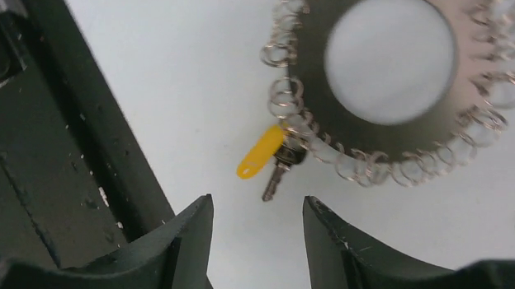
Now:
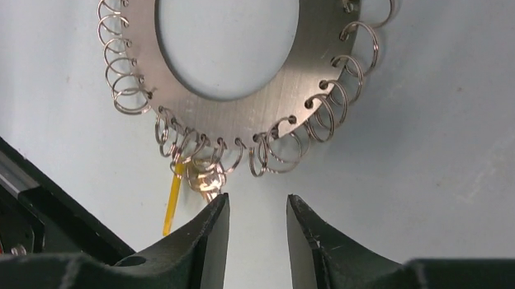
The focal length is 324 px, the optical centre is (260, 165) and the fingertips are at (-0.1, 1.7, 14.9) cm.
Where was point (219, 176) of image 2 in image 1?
[305, 158]
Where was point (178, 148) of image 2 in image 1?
[288, 114]
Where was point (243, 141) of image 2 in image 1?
[345, 148]
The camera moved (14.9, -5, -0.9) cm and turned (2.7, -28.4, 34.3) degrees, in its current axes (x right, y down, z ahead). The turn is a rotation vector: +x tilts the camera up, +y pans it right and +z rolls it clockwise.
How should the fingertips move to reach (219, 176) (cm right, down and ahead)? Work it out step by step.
Same point in image 1: (305, 158)
Lens distortion: small
Corrected for the turn = (305, 158) rotated by (-2.7, 28.4, -34.3) degrees = (475, 89)
Disparity in x = 475 - 219 = 256 px
Pixels from centre = 475 - 260 = 215 px
Depth = (focal length · move right - pixels from centre · move ahead) / disparity = (324 · 14.9 - 215 · (-0.9)) / 256 = (4827.6 - (-193.5)) / 256 = 5021.1 / 256 = 19.6 cm
Right of the camera = (x - centre x) · depth / focal length = (219 - 260) · 19.6 / 324 = -2.5 cm
Down from the camera = (y - centre y) · depth / focal length = (176 - 165) · 19.6 / 324 = 0.7 cm
From the fingertips = (right, down, depth) - fingertips = (-2.5, 0.7, 19.6) - (-0.1, 1.7, 14.9) = (-2.4, -1.0, 4.7) cm
Between the fingers? no
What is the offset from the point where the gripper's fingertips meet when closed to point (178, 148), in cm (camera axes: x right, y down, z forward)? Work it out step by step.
Same point in image 1: (288, 114)
Lens distortion: small
Corrected for the turn = (288, 114) rotated by (-2.7, 28.4, -34.3) degrees = (423, 62)
Disparity in x = 423 - 178 = 245 px
Pixels from centre = 423 - 260 = 163 px
Depth = (focal length · move right - pixels from centre · move ahead) / disparity = (324 · 14.9 - 163 · (-0.9)) / 245 = (4827.6 - (-146.7)) / 245 = 4974.3 / 245 = 20.3 cm
Right of the camera = (x - centre x) · depth / focal length = (178 - 260) · 20.3 / 324 = -5.1 cm
Down from the camera = (y - centre y) · depth / focal length = (148 - 165) · 20.3 / 324 = -1.1 cm
From the fingertips = (right, down, depth) - fingertips = (-5.1, -1.1, 20.3) - (-0.1, 1.7, 14.9) = (-5.0, -2.8, 5.4) cm
Between the fingers? no
